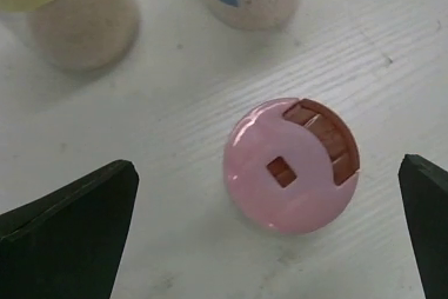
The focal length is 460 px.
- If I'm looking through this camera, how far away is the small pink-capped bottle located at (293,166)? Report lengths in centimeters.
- 15.5 cm
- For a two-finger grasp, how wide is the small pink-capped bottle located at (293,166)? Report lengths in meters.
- 0.045 m
